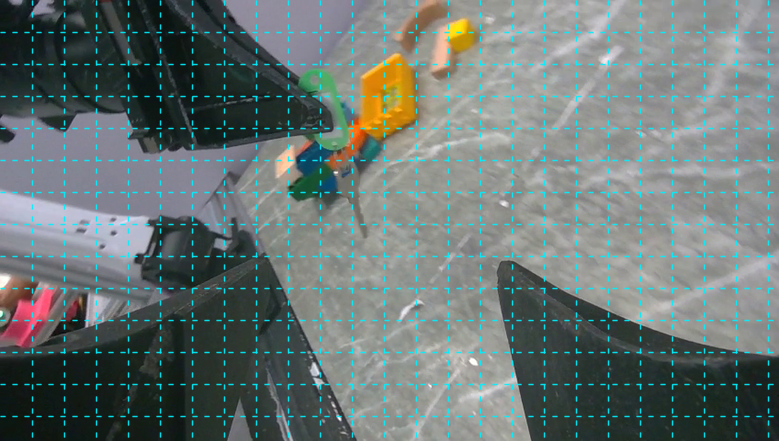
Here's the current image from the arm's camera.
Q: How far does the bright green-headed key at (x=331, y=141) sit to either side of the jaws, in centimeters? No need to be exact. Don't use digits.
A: left by three centimetres
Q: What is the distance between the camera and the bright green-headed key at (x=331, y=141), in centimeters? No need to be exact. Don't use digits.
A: twenty-four centimetres
